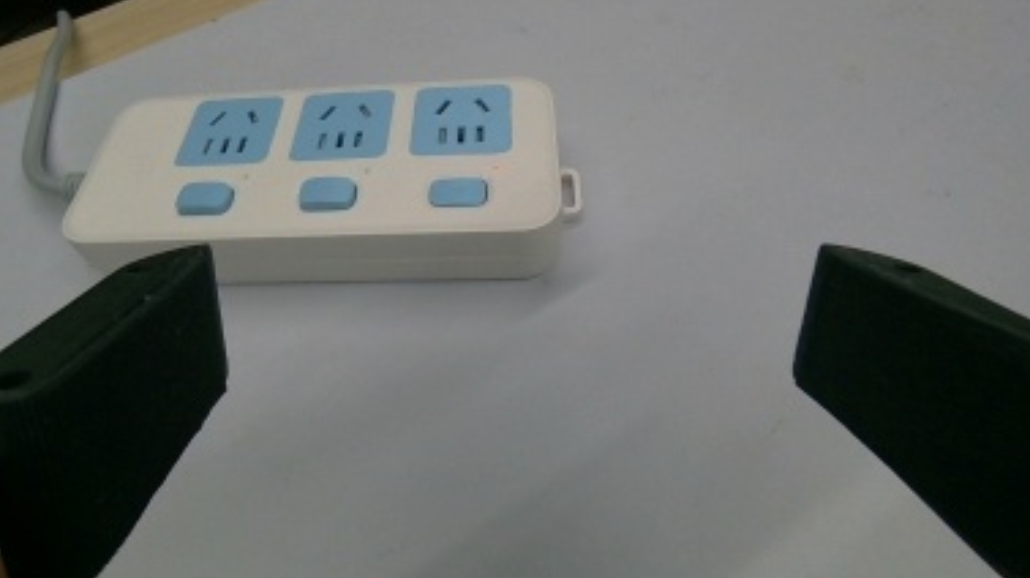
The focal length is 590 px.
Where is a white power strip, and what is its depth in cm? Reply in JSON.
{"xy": [396, 181], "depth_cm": 19.1}
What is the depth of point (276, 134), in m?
0.21
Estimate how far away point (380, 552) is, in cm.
15.7
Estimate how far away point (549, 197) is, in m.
0.18
